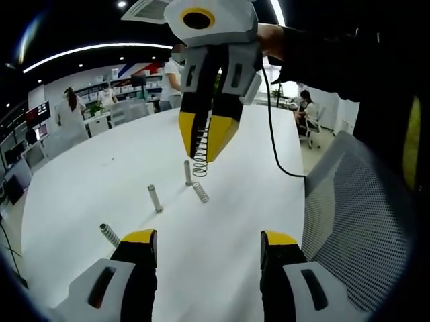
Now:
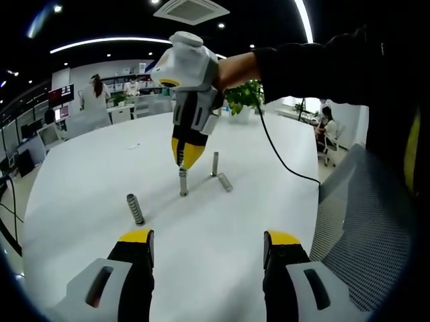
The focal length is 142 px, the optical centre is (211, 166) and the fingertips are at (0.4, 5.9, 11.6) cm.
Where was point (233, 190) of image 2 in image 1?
[210, 199]
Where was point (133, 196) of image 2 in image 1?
[105, 226]
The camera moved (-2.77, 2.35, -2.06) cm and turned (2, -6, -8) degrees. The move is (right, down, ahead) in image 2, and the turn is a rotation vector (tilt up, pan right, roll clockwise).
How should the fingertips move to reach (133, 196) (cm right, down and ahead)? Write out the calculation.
Same point in image 1: (105, 226)
Lens distortion: too large to triangulate
Depth by eye: about 17.0 cm
Right of the camera: about -10.6 cm
Down from the camera: about 4.1 cm
From the fingertips = (right, down, depth) - fingertips = (-10.6, 4.1, 17.0) - (0.4, 5.9, 11.6) = (-11.0, -1.8, 5.4) cm
Is that point where the fingertips would close? no
